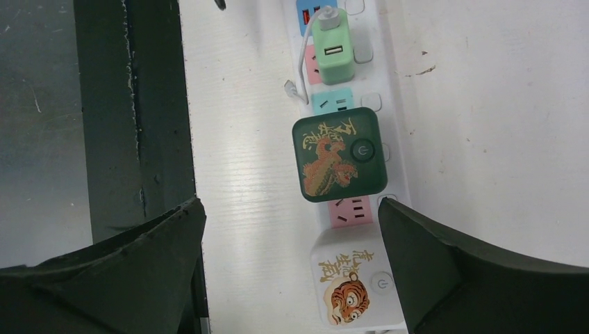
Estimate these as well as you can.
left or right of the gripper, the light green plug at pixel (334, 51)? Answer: Right.
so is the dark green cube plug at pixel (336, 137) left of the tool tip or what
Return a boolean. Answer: False
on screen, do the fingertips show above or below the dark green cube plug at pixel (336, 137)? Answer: Below.
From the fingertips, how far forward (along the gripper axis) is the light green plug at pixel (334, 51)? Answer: 0.11m.
